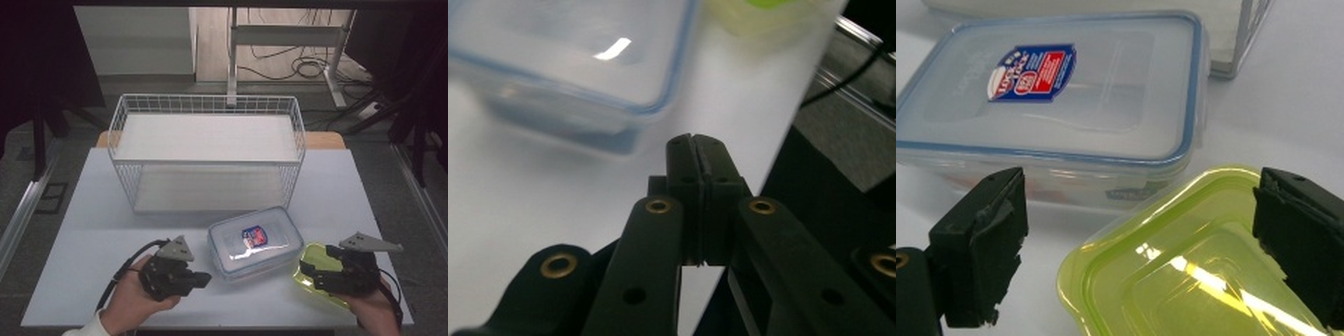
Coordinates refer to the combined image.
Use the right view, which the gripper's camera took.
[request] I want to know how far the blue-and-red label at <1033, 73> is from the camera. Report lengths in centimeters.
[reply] 20.4 cm
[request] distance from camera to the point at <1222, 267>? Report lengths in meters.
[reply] 0.186 m
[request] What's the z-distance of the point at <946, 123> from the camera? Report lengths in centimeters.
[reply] 19.2 cm
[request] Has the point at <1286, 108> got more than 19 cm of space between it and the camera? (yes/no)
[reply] yes
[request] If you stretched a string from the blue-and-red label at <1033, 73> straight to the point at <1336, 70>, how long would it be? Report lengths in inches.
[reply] 9.1 in
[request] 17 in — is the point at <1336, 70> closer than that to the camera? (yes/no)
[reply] yes
